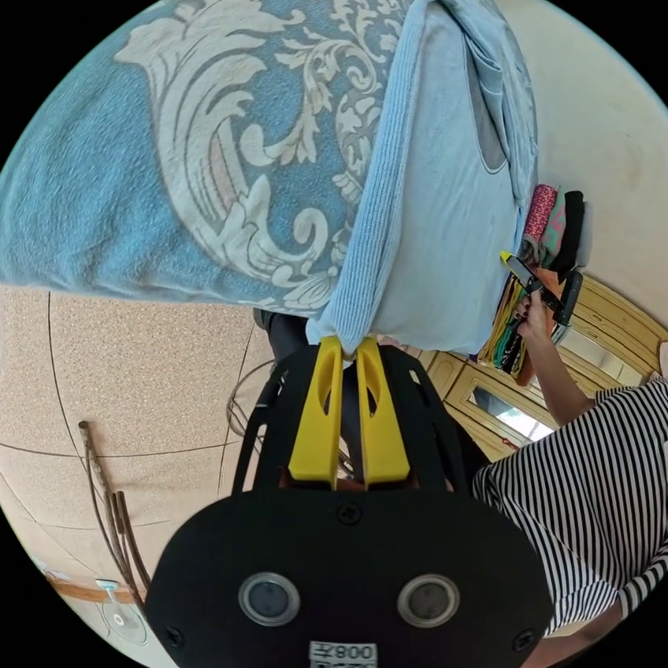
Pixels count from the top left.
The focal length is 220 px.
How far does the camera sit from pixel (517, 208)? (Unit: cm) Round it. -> 44 centimeters.
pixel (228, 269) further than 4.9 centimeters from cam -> Yes.
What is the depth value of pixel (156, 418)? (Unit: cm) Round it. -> 64 centimeters.
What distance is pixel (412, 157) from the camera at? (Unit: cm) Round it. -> 12 centimeters.
